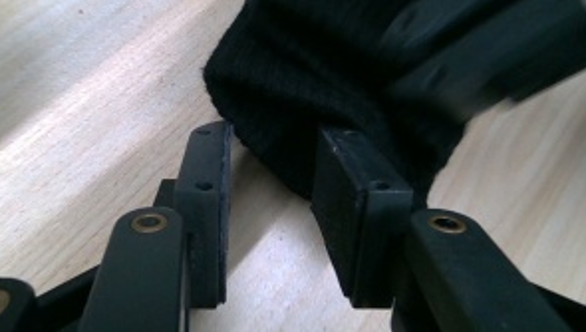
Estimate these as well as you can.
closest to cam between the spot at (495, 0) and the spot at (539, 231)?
the spot at (495, 0)

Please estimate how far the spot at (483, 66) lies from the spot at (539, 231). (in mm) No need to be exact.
approx. 107 mm

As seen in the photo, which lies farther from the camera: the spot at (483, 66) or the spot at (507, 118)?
the spot at (507, 118)

